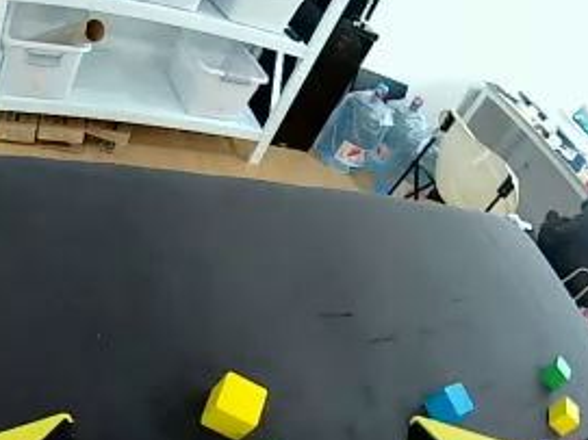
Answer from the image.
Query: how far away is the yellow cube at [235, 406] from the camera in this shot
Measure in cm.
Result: 26.6 cm
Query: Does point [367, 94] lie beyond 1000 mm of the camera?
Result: yes
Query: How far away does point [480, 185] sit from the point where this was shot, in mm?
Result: 1624 mm
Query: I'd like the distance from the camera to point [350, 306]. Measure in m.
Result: 0.438 m
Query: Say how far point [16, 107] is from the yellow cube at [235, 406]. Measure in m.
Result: 1.453 m
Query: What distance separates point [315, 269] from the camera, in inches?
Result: 17.8 in
